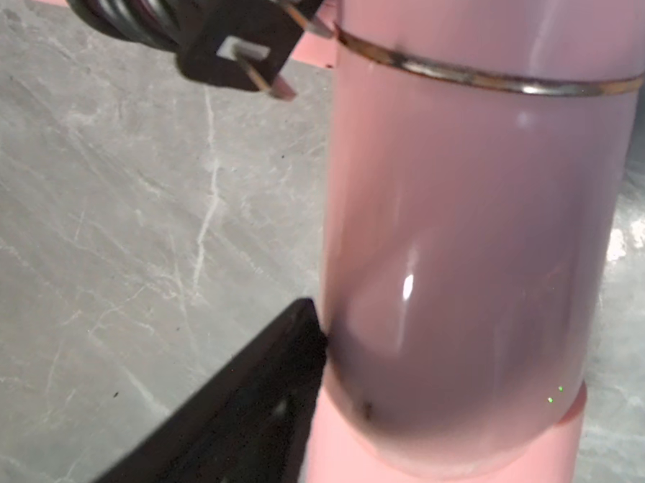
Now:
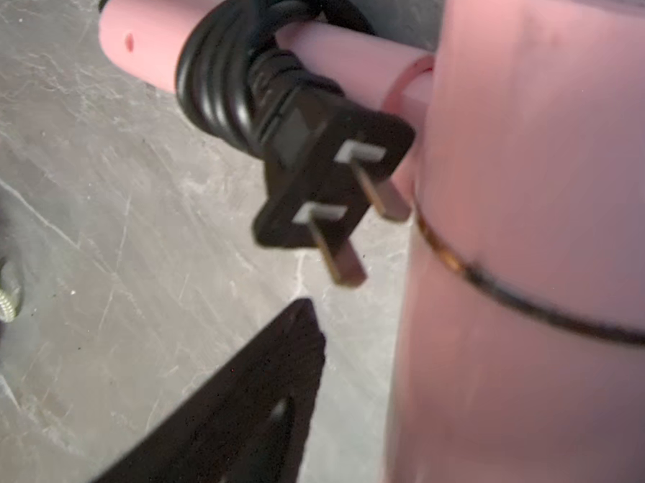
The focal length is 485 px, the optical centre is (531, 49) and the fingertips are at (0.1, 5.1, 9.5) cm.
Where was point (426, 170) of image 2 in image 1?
out of view
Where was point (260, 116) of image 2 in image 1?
out of view
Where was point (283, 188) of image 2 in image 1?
[202, 24]
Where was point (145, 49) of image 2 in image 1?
out of view
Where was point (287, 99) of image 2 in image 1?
out of view
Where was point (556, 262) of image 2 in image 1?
[466, 34]
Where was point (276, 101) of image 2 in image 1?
out of view
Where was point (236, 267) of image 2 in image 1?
[141, 193]
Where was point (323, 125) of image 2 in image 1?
out of view
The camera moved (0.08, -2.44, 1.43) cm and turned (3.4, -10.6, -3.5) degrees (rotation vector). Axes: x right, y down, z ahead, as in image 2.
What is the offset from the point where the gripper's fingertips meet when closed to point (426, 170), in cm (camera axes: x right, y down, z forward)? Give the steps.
Same point in image 1: out of view, so can't triangulate
Depth by eye ≈ 7.9 cm
Right of the camera = (x − centre x) × depth / focal length = (426 − 531) × 7.9 / 485 = -1.7 cm
Down from the camera = (y − centre y) × depth / focal length = (170 − 49) × 7.9 / 485 = 2.0 cm
From the fingertips = (right, down, depth) − fingertips = (-1.7, 2.0, 7.9) − (0.1, 5.1, 9.5) = (-1.8, -3.1, -1.6) cm
Between the fingers? no
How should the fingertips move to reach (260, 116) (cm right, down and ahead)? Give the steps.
Same point in image 1: out of view, so can't triangulate
Depth by eye ≈ 9.6 cm
Right of the camera = (x − centre x) × depth / focal length = (260 − 531) × 9.6 / 485 = -5.4 cm
Down from the camera = (y − centre y) × depth / focal length = (116 − 49) × 9.6 / 485 = 1.3 cm
From the fingertips = (right, down, depth) − fingertips = (-5.4, 1.3, 9.6) − (0.1, 5.1, 9.5) = (-5.5, -3.8, 0.1) cm
Between the fingers? no
